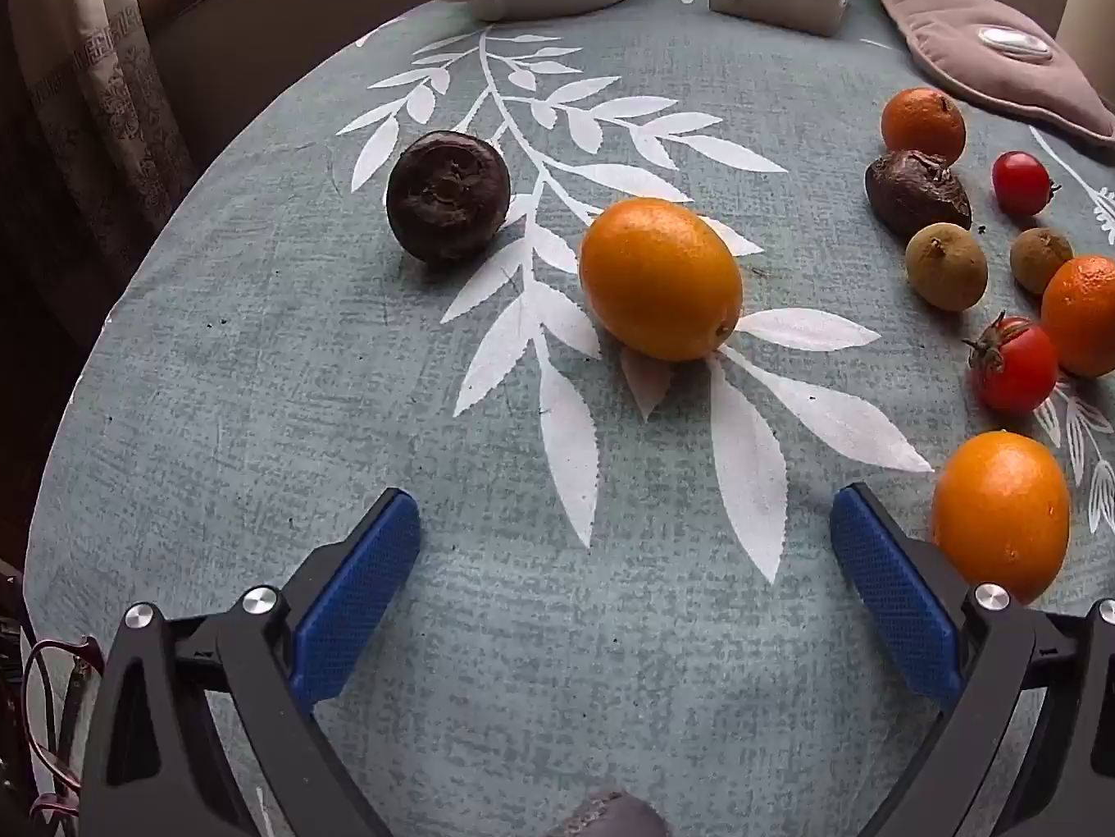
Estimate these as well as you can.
how wide would u say the small orange at column 659, row 278 is
Reply in plain English.
Answer: I'd say 0.042 m.
Farther one, the red tomato at column 1014, row 359 or the small brown fruit at column 946, row 259? Reply in plain English.
Answer: The small brown fruit is deeper.
I want to know how far the small orange at column 659, row 278 is from the camera. Reply in plain English.
Answer: 0.112 m from the camera.
